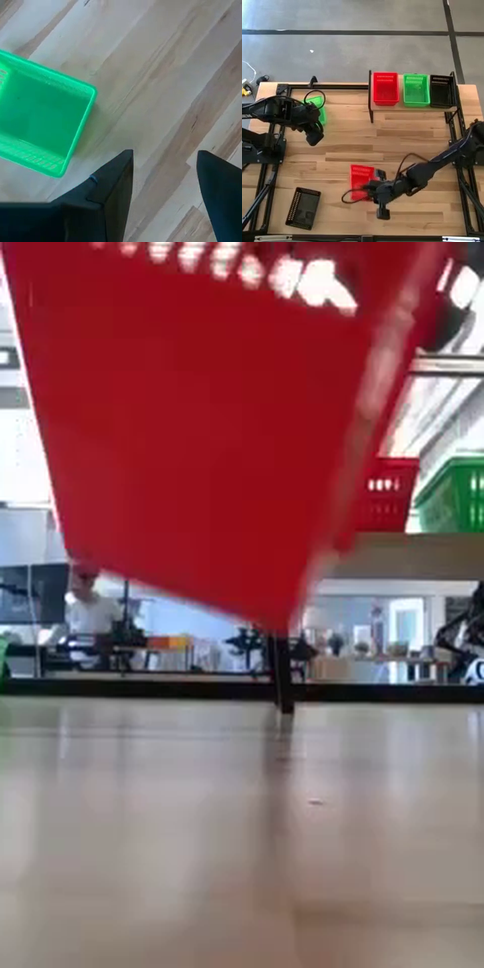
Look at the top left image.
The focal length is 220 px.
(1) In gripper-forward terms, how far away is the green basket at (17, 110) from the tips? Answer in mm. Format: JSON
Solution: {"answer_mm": 192}
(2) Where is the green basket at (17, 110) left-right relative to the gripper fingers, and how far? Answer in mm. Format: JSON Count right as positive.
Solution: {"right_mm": -195}
